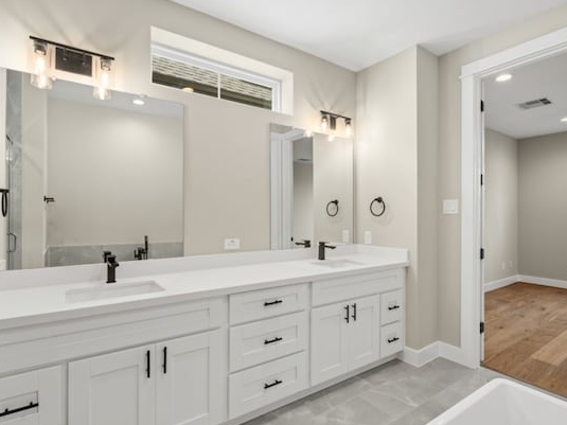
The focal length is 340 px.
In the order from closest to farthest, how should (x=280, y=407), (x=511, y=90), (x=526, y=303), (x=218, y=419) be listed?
1. (x=218, y=419)
2. (x=280, y=407)
3. (x=511, y=90)
4. (x=526, y=303)

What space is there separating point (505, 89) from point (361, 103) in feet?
6.15

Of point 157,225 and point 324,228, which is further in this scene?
point 324,228

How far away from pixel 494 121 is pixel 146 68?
16.2 feet

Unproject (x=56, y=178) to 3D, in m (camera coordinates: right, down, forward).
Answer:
(-1.22, -0.18, 1.76)

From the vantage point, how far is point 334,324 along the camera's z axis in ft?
7.19

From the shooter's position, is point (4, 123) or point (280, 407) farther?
point (280, 407)

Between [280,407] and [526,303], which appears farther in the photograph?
[526,303]

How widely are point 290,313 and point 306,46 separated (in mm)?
2087

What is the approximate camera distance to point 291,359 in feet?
6.38

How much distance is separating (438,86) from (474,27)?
19.7 inches

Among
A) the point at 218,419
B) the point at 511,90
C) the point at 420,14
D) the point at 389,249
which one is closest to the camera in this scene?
the point at 218,419

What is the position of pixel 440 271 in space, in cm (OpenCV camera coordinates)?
(131, 50, 286)

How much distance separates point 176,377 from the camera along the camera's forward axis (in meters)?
1.58

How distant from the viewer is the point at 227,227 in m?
2.36

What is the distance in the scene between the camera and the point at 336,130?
3.04 meters

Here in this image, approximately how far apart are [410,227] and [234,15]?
2035 millimetres

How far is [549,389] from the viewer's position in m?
2.34

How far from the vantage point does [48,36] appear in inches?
69.1

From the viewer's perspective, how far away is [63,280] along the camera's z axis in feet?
5.73

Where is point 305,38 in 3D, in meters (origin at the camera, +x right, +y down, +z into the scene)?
(0.17, -1.35, 2.63)

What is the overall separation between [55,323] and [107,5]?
178 cm

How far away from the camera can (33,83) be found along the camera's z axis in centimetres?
171
